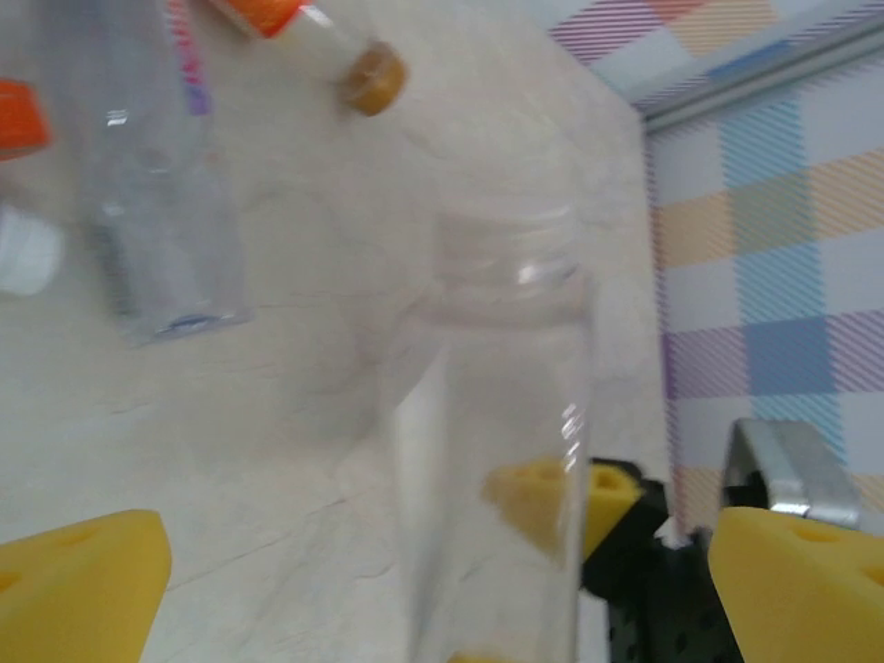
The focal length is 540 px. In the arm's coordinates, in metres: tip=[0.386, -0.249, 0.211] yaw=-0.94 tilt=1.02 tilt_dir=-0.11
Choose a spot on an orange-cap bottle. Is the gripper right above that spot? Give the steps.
Orange-cap bottle: at (22, 125)
Going straight down, the gripper lands at: (91, 492)
Offset right in the image ≈ -0.047 m
Offset up in the image ≈ 0.125 m
Image right, in the arm's axes = (cos(yaw), sin(yaw)) = (cos(-0.94), sin(-0.94)) = (0.590, -0.808)
Image up, in the arm's axes = (-sin(yaw), cos(yaw)) = (0.808, 0.590)
Move = offset right × image right + offset up × image up = -0.047 × (0.590, -0.808) + 0.125 × (0.808, 0.590) = (0.073, 0.112) m
Goal = tip + move = (0.386, -0.249) + (0.073, 0.112) = (0.459, -0.137) m
Distance to move = √(0.073² + 0.112²) = 0.134 m
Lined up (within 0.02 m)? 0.134 ≥ 0.02, so no
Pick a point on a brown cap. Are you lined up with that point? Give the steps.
Brown cap: at (373, 83)
Going straight down, the gripper lands at: (91, 492)
Offset right in the image ≈ 0.097 m
Offset up in the image ≈ 0.215 m
Image right, in the arm's axes = (cos(yaw), sin(yaw)) = (cos(-0.94), sin(-0.94)) = (0.590, -0.808)
Image up, in the arm's axes = (-sin(yaw), cos(yaw)) = (0.808, 0.590)
Move = offset right × image right + offset up × image up = 0.097 × (0.590, -0.808) + 0.215 × (0.808, 0.590) = (0.231, 0.048) m
Goal = tip + move = (0.386, -0.249) + (0.231, 0.048) = (0.617, -0.201) m
Distance to move = √(0.231² + 0.048²) = 0.236 m
Lined up (within 0.02 m)? 0.236 ≥ 0.02, so no
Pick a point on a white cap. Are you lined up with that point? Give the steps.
White cap: at (32, 242)
Going straight down, the gripper lands at: (91, 492)
Offset right in the image ≈ -0.038 m
Offset up in the image ≈ 0.087 m
Image right, in the arm's axes = (cos(yaw), sin(yaw)) = (cos(-0.94), sin(-0.94)) = (0.590, -0.808)
Image up, in the arm's axes = (-sin(yaw), cos(yaw)) = (0.808, 0.590)
Move = offset right × image right + offset up × image up = -0.038 × (0.590, -0.808) + 0.087 × (0.808, 0.590) = (0.048, 0.082) m
Goal = tip + move = (0.386, -0.249) + (0.048, 0.082) = (0.434, -0.167) m
Distance to move = √(0.048² + 0.082²) = 0.095 m
Lined up (within 0.02 m)? 0.095 ≥ 0.02, so no
